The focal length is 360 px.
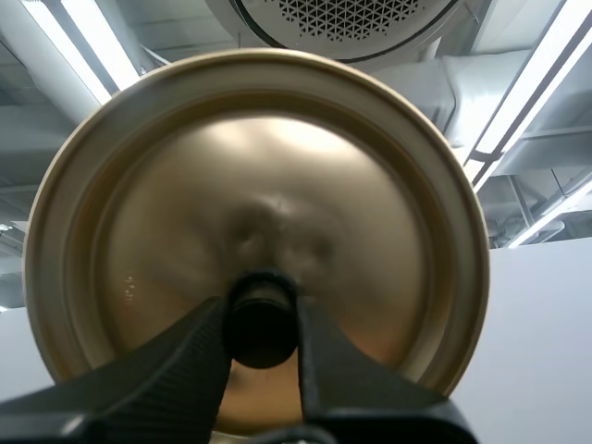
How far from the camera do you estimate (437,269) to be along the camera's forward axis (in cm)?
14.7

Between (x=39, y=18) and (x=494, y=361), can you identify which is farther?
(x=39, y=18)

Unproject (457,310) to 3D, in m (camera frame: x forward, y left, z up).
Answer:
(0.145, -0.062, -0.036)

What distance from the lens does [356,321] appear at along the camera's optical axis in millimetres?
150

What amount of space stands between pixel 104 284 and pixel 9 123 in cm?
281.6

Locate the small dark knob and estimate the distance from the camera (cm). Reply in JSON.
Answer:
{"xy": [262, 326], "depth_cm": 11.5}

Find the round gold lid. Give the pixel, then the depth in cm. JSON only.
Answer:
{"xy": [166, 212], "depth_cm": 14.3}

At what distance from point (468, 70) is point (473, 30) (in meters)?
0.224

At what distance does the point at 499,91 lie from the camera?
218.3 cm

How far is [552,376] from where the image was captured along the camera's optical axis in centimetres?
44.2

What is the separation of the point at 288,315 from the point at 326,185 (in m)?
0.054

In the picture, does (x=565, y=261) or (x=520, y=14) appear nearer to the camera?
(x=565, y=261)

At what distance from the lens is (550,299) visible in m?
0.488

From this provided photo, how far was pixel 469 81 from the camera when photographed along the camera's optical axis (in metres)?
2.208

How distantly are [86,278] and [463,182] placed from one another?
6.02 inches

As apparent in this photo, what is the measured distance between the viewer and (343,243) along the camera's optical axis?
146 millimetres

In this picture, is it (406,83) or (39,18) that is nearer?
(39,18)

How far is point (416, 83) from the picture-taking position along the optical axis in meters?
2.200

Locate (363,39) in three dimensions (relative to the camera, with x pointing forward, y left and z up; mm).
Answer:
(1412, -238, 719)
